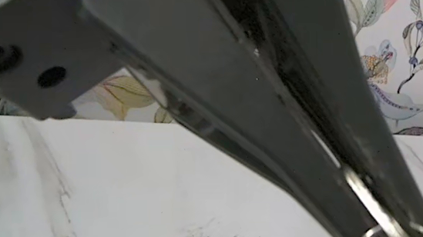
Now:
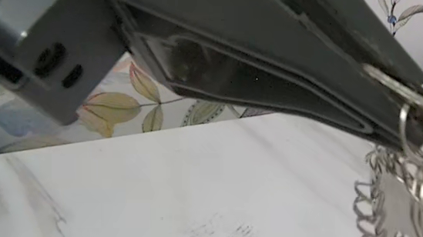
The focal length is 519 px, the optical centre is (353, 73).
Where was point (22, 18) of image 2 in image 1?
moved
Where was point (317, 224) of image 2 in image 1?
out of view
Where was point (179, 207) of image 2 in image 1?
[180, 204]
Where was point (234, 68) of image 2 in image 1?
moved
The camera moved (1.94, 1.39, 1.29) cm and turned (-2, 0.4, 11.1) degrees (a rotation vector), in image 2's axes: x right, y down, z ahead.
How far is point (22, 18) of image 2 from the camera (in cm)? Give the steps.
In image 1: it moved, so can't triangulate
Depth by eye ~ 9.8 cm
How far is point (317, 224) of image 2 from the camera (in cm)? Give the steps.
In image 1: out of view, so can't triangulate
Depth by eye ~ 54.5 cm
